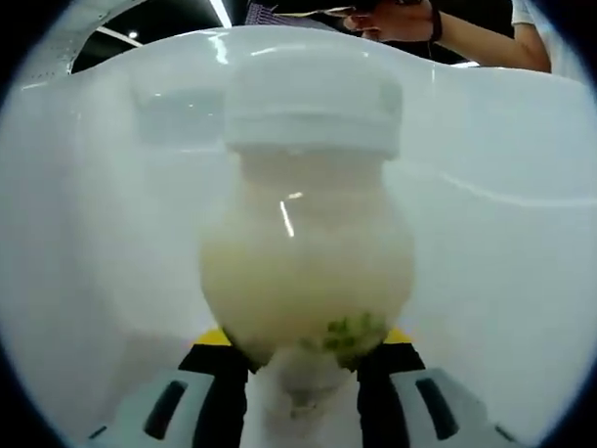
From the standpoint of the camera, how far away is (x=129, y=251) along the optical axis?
0.10 meters

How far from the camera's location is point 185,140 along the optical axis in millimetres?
90

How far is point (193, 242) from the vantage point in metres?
0.11

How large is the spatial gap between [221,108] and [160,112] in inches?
1.44

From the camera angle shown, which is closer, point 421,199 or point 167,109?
point 167,109

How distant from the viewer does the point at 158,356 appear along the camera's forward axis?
0.11 m

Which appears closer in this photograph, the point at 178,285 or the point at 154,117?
the point at 154,117

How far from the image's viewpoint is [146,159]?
0.290ft

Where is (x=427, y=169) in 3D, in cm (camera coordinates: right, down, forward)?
(7.6, -3.2, 10.1)

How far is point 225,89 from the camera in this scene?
84mm

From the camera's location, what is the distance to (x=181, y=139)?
3.52 inches

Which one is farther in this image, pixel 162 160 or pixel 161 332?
pixel 161 332

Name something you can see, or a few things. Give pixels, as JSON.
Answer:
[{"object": "clear bottle", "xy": [307, 264]}, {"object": "white shopping basket", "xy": [69, 245]}]

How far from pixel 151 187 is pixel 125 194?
2.1cm

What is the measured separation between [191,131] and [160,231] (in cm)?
6.0

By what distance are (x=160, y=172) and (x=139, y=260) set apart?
61 millimetres

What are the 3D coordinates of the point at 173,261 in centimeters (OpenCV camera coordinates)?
(-7.9, 2.3, 11.2)

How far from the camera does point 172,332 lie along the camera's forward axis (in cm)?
11.9
